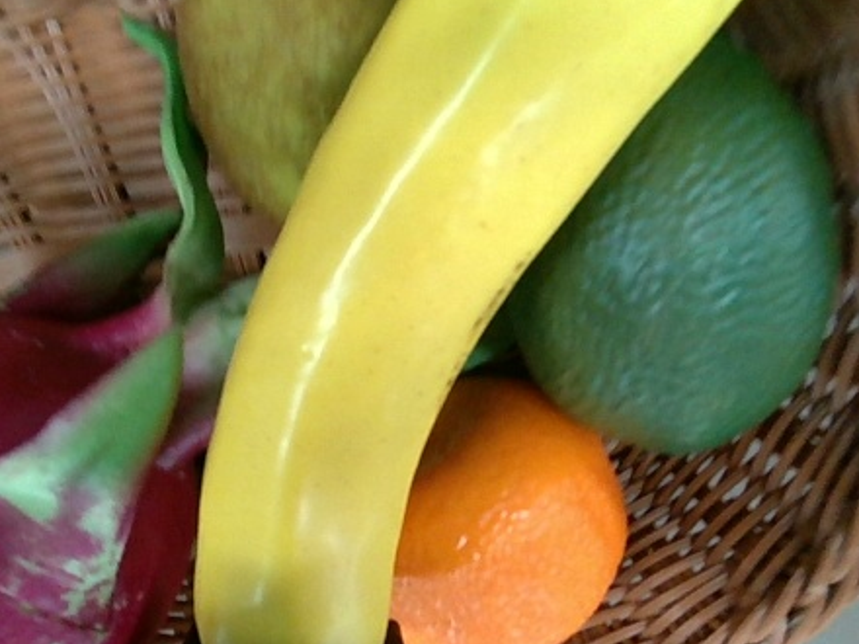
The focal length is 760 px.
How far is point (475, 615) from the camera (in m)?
0.162
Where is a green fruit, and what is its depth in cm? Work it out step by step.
Pixel: (674, 313)
Edges: (589, 423), (813, 132)
Size in pixels = √((813 − 589)² + (423 − 132)²) = 367 px
Real size ≈ 6.4 cm
Depth = focal length × real size / size in pixels = 760 × 6.4 / 367 = 13.3 cm
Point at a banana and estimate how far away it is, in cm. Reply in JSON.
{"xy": [539, 30], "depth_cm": 9.1}
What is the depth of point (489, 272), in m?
0.106
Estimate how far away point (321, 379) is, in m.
0.107
